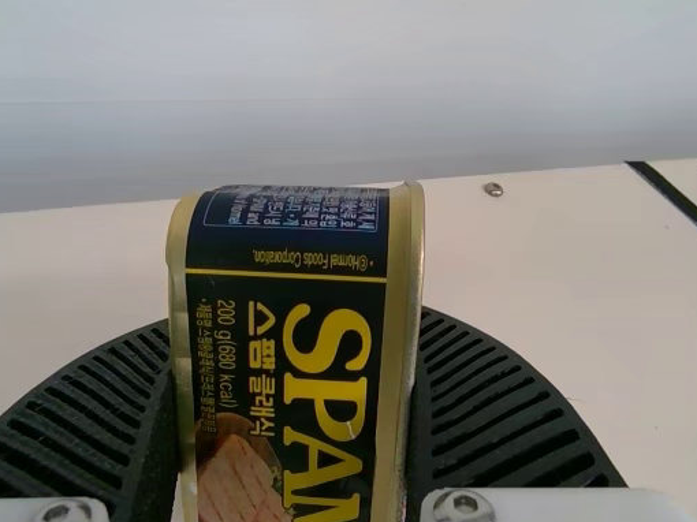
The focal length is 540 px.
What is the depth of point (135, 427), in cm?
9.4
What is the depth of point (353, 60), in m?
0.345
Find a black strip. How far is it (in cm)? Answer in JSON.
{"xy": [655, 179], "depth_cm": 43.5}
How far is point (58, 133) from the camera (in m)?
0.299
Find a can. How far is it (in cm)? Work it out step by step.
Position in the image: (297, 283)
Edge pixels: (176, 390), (410, 390)
Apparent size = 410 − 176 = 234 px
Physical size ≈ 4.6 cm
Distance from the camera = focal length × physical size / apparent size = 540 × 4.6 / 234 = 10.6 cm
